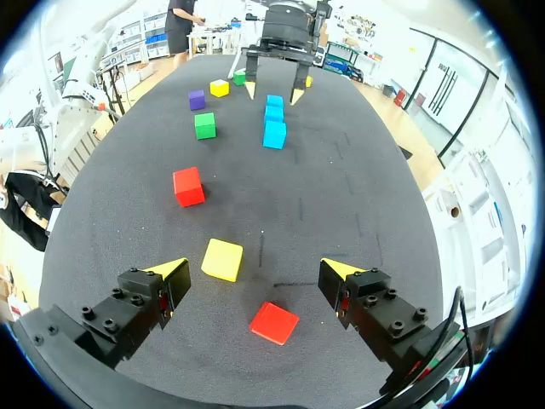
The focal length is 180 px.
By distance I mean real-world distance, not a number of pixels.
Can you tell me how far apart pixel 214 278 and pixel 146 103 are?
41.5 centimetres

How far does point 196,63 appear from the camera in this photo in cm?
49.7

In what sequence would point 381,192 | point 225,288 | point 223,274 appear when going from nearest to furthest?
point 223,274 → point 225,288 → point 381,192

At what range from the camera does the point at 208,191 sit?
21.4 cm

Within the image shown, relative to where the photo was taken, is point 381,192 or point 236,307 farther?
point 381,192

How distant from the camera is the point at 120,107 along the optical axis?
3.400 feet

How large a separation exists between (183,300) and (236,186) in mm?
146

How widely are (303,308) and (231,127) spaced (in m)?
0.283

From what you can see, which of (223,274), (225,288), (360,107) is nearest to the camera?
(223,274)

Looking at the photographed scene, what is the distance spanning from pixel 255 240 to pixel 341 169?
176 millimetres

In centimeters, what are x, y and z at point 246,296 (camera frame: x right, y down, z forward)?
(-1.4, 9.4, 15.6)

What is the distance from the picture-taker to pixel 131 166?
8.70 inches

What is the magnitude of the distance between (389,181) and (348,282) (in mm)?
290

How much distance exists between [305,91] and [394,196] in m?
0.347

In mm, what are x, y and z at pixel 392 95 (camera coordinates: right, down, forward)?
(3263, -2584, 3024)

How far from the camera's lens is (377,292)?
5.9cm

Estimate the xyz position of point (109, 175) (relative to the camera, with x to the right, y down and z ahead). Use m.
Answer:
(-0.238, -0.036, 0.207)

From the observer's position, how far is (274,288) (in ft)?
0.534

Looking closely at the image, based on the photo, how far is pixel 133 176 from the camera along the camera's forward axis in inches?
8.34

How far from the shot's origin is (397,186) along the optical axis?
0.871ft

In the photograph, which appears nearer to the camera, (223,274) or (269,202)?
(223,274)

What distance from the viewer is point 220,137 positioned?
269mm

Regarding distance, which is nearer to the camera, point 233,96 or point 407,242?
point 407,242
